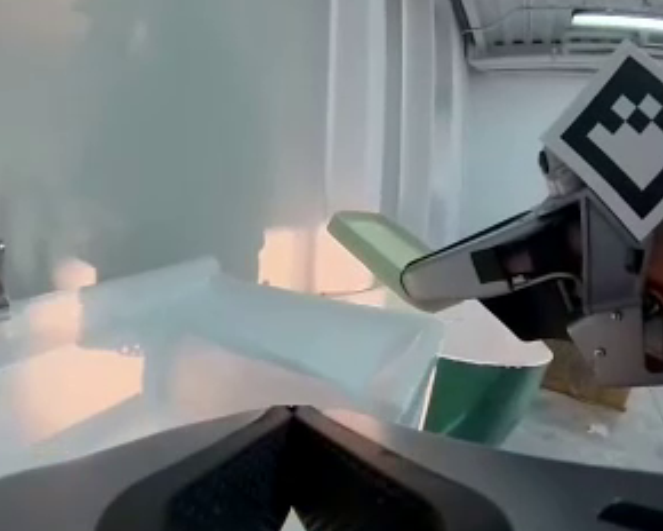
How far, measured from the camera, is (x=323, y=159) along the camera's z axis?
1.372m

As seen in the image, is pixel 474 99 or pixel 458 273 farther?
pixel 474 99

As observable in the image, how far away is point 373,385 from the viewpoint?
382mm

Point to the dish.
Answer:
(371, 241)

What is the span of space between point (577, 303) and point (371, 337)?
0.348 meters

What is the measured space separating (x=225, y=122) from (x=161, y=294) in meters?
0.525

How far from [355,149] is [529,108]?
3640 mm

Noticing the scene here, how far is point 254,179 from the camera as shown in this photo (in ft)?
3.316

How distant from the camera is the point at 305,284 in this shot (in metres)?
1.379

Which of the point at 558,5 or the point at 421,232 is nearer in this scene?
the point at 421,232

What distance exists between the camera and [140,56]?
0.598m

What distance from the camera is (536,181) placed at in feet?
12.735

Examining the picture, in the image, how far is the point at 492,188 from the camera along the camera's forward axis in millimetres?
4077

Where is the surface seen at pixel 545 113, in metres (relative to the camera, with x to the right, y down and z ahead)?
(2.663, -1.785, 3.701)

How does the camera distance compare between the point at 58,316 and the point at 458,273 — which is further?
the point at 58,316

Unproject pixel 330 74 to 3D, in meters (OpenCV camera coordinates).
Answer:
(0.010, -0.810, 1.336)

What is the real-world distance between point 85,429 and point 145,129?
599mm

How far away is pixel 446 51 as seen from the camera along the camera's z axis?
281.8 cm
